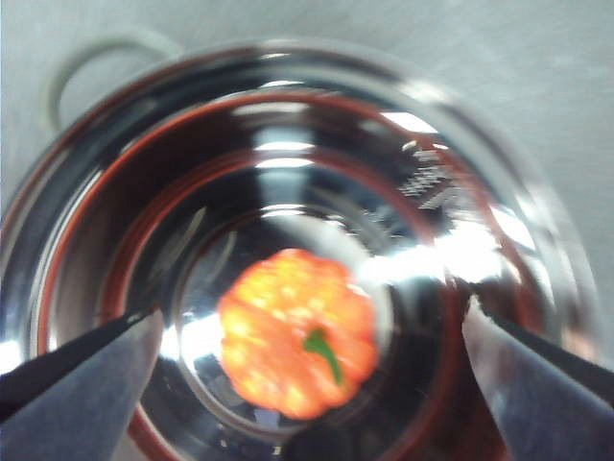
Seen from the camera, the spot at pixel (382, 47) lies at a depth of 350 mm.
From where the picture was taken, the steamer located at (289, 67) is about 205 mm away.
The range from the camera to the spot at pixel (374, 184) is 253 mm.
